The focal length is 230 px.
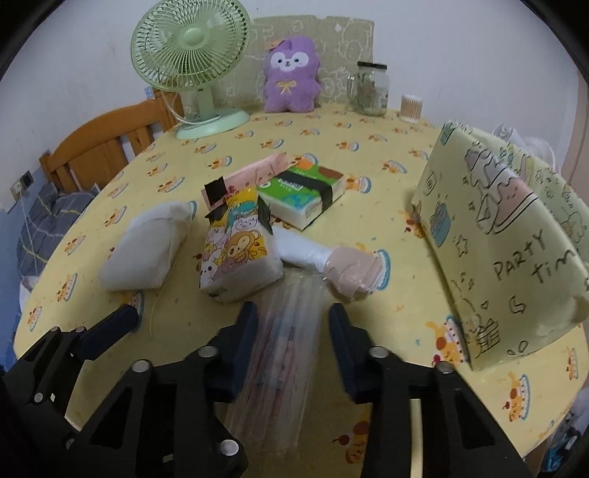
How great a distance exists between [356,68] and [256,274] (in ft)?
2.058

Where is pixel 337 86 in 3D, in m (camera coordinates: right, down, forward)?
(0.121, -0.453, 0.491)

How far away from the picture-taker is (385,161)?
0.904 ft

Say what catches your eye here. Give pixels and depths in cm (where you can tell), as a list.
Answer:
- cartoon tissue pack [236,250]: 12.8 cm
- green tissue pack [302,195]: 18.1 cm
- yellow tablecloth [367,175]: 24.7 cm
- clear plastic packet [291,331]

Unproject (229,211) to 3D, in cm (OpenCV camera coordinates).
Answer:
(-4.3, -2.8, 15.0)

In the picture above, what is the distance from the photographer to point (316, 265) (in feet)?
0.428

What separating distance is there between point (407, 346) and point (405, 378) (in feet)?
0.221

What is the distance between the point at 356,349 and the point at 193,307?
4.41 inches

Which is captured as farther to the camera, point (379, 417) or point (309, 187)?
point (309, 187)

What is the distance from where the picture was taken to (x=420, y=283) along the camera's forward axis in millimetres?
147

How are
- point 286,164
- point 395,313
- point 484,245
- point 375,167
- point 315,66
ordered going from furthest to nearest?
point 315,66 > point 375,167 > point 286,164 > point 395,313 > point 484,245

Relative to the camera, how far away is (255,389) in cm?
10.5

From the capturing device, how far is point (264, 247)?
0.125m

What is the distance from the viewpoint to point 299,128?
0.370 metres

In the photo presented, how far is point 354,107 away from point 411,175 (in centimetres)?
34.4

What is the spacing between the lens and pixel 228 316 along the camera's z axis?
0.454 ft

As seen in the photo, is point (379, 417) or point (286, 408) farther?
point (286, 408)

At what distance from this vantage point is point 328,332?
0.128 m
